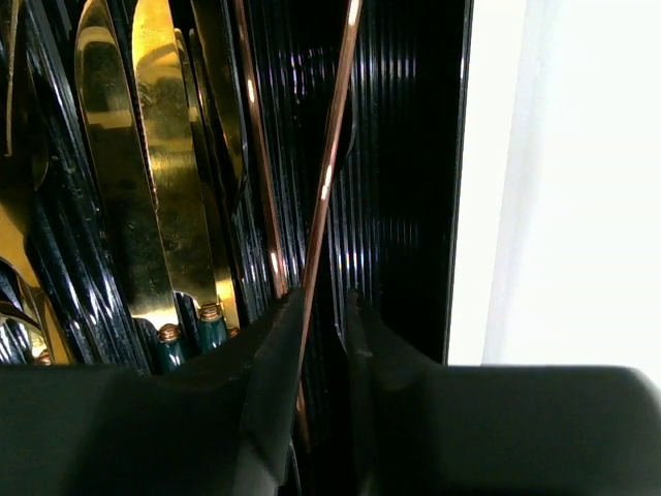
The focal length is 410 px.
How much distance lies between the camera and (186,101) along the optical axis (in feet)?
0.43

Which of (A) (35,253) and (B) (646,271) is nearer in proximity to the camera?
(A) (35,253)

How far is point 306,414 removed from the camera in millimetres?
216

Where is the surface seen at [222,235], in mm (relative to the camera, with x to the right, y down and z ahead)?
(-44, -4, 154)

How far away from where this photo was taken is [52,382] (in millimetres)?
34

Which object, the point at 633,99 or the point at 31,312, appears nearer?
the point at 31,312

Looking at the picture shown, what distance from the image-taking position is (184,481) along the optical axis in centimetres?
6.1

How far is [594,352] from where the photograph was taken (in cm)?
29.4

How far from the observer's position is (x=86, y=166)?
0.400ft

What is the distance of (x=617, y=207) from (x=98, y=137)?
283 mm

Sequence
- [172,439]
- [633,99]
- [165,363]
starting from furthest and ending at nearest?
[633,99], [165,363], [172,439]

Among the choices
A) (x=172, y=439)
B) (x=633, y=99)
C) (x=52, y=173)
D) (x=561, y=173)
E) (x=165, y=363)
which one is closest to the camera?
(x=172, y=439)

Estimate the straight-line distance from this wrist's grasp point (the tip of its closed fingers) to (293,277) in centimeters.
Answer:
3.9

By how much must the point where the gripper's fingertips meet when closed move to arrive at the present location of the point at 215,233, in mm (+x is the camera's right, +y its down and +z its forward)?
(-41, -24, 3)

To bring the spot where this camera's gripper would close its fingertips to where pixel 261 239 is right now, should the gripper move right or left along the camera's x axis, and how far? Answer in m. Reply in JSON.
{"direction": "left", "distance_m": 0.026}

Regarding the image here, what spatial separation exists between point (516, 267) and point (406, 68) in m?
0.21

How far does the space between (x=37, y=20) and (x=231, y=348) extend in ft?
0.33

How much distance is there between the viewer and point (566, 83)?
0.26 meters

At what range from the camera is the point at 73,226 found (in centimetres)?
12.5

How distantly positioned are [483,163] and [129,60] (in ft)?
0.70

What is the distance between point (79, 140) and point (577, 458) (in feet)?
0.45

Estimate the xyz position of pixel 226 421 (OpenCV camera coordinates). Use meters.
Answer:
(-0.020, 0.032, 0.073)

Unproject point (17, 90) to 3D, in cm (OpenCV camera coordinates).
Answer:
(-8.4, -4.0, 10.4)

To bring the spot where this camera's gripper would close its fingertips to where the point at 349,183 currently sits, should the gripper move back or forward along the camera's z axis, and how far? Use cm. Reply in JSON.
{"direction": "forward", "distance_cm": 3.9}

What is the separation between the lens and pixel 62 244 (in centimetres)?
12.4

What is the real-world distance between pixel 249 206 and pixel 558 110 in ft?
0.73

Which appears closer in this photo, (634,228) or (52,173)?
(52,173)
